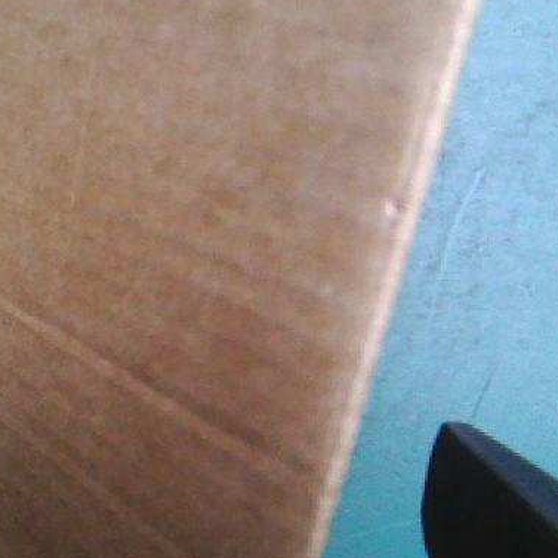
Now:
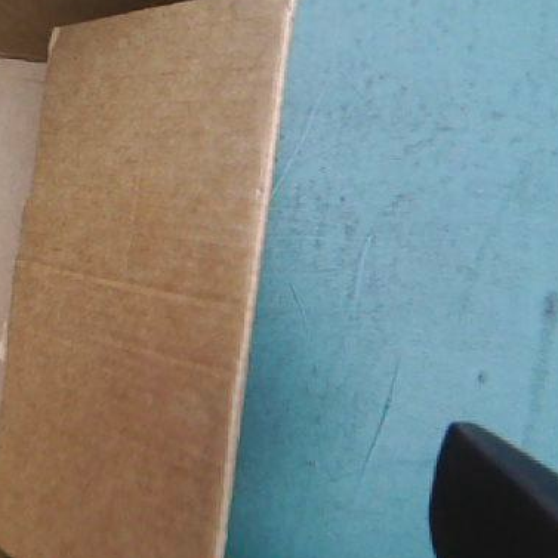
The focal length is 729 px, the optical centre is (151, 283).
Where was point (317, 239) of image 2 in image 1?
hidden
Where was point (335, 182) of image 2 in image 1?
hidden
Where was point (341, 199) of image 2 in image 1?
hidden
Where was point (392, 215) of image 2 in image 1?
[523, 136]
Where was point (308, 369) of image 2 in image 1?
hidden
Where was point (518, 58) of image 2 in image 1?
out of view
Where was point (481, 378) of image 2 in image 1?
out of view
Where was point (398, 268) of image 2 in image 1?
[518, 227]
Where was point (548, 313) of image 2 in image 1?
out of view
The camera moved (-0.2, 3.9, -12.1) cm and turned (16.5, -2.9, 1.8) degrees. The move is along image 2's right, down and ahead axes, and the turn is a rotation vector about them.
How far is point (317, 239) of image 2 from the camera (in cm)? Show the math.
Same point in image 1: hidden, so can't triangulate
Estimated depth ≈ 29.2 cm
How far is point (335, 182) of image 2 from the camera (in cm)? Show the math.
Same point in image 1: hidden, so can't triangulate
Estimated depth ≈ 29.3 cm
